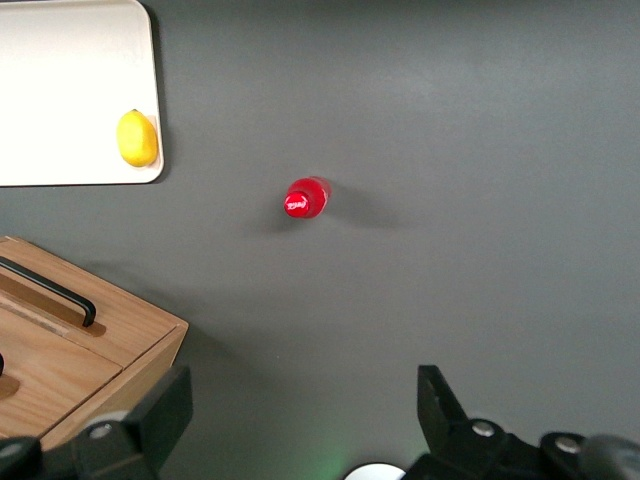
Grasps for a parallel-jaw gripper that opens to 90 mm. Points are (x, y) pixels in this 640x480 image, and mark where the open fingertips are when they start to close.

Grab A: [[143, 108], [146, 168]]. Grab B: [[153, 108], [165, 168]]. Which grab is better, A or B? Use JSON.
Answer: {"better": "A", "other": "slips"}

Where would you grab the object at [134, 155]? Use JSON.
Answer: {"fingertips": [[115, 142], [167, 144]]}

